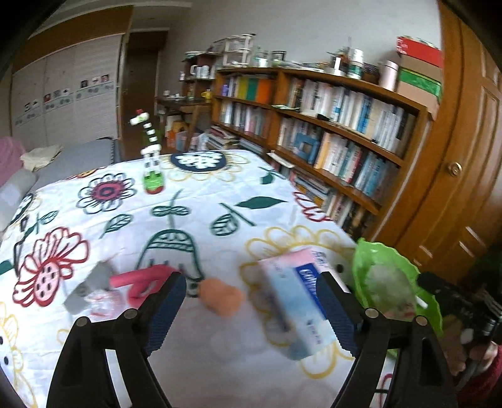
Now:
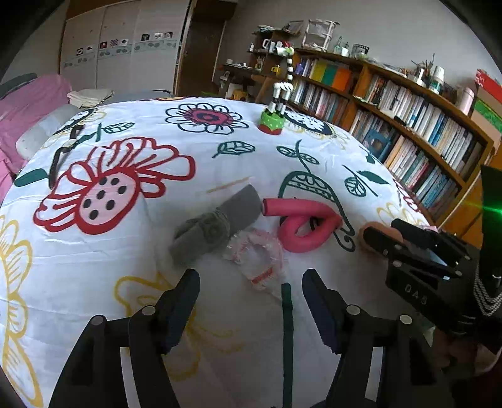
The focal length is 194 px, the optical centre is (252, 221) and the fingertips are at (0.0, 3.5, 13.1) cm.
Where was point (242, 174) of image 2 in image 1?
[116, 249]
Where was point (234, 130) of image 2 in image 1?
[123, 201]
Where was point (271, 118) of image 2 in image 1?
[148, 181]
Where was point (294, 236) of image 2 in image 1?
[136, 298]
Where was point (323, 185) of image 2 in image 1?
[182, 238]
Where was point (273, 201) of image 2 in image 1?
[116, 276]
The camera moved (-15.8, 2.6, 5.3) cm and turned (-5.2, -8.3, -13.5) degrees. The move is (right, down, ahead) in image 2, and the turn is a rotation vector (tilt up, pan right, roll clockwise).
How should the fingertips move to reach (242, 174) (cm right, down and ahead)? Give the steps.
Match in image 1: (116, 249)
Lens distortion: too large to triangulate
Depth by eye ≈ 21.2 cm
Right of the camera = (x − centre x) × depth / focal length = (242 − 252) × 21.2 / 194 = -1.1 cm
Down from the camera = (y − centre y) × depth / focal length = (174 − 221) × 21.2 / 194 = -5.1 cm
Offset = (right, down, depth) − fingertips = (-1.1, -5.1, 21.2) − (0.0, 3.5, 13.1) = (-1.1, -8.6, 8.1) cm
If I closed now, would that point be between the fingertips? no
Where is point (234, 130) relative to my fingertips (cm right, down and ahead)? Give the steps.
Match in image 1: (123, 201)
Lens distortion: too large to triangulate
Depth by eye ≈ 28.6 cm
Right of the camera ≈ -2.9 cm
Down from the camera ≈ -14.6 cm
Offset = (right, down, depth) − fingertips = (-2.9, -14.6, 28.6) − (0.0, 3.5, 13.1) = (-2.9, -18.1, 15.5) cm
If I closed now, would that point be between the fingertips? no
